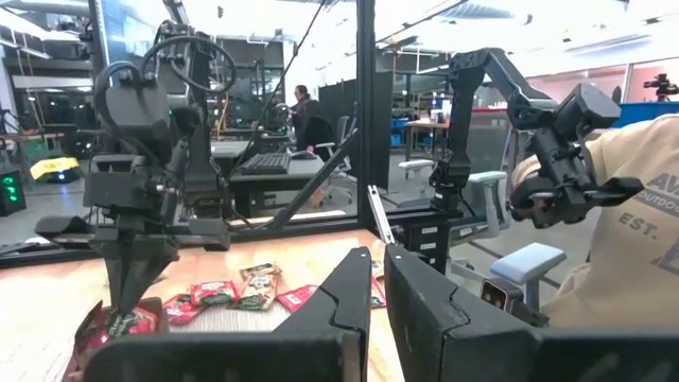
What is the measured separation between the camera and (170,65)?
1.555 ft

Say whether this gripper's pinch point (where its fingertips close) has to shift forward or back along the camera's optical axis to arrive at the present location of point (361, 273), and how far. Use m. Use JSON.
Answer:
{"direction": "back", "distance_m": 0.026}

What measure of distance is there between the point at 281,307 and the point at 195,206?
349 mm

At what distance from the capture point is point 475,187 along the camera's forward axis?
92.9cm

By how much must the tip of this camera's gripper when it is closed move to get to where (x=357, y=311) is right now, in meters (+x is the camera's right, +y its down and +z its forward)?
(-0.007, 0.003, -0.045)

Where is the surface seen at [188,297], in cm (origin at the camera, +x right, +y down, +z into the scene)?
(-23.3, 15.5, 51.7)

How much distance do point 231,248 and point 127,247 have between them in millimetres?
378

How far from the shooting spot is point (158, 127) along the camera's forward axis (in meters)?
0.333

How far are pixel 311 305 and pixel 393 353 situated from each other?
366mm

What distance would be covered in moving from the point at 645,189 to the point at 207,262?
687mm

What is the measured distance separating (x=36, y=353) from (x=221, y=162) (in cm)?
86.7

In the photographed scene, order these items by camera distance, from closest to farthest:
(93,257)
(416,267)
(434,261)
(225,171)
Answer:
(416,267) → (93,257) → (434,261) → (225,171)

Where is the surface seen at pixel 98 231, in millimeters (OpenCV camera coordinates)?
(-242, 37, 338)

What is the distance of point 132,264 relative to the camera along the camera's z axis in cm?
34.2

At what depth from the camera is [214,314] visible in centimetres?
47.5

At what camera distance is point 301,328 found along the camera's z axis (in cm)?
5.8

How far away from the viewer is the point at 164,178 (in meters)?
0.357

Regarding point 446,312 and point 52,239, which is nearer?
point 446,312

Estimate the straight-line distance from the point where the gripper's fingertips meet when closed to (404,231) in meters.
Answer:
0.786

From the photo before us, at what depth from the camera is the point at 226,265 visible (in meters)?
0.633

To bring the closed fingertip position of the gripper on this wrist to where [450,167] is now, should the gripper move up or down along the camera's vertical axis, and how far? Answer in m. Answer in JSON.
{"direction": "up", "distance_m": 0.090}

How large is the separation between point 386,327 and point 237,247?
398 mm

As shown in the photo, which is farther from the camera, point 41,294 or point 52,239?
point 41,294

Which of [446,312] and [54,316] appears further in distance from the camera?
[54,316]

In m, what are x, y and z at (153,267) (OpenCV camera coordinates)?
(-0.198, 0.077, 0.359)

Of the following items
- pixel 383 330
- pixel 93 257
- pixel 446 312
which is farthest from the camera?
pixel 93 257

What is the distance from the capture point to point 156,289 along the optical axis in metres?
0.547
